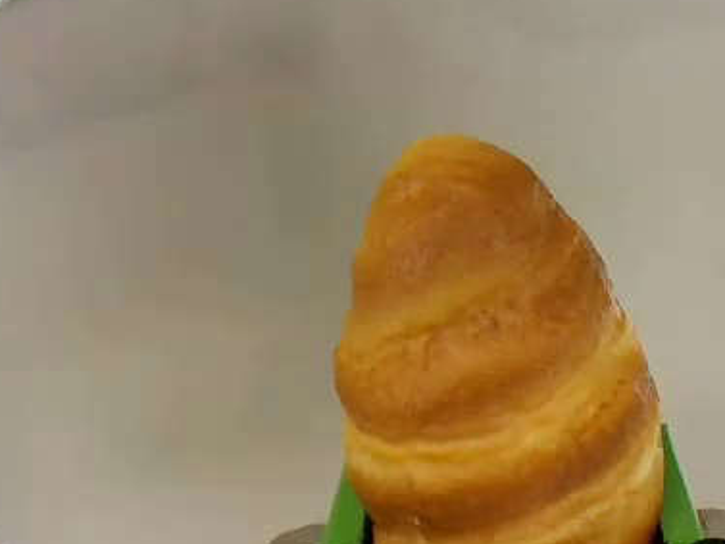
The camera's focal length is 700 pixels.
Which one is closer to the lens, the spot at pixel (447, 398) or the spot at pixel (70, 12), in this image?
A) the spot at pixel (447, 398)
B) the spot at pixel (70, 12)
A
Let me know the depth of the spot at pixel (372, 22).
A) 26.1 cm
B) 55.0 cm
A
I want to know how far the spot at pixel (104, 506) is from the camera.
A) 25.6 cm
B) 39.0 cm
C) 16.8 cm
B
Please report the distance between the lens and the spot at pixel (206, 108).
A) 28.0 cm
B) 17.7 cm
A
